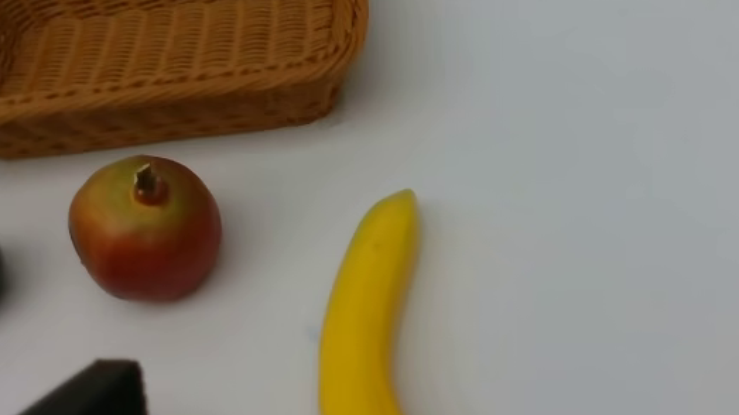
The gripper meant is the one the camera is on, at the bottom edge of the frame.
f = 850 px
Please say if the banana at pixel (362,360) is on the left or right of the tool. It's left for the banana at pixel (362,360).
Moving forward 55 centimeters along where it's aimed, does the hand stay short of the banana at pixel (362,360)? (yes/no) No
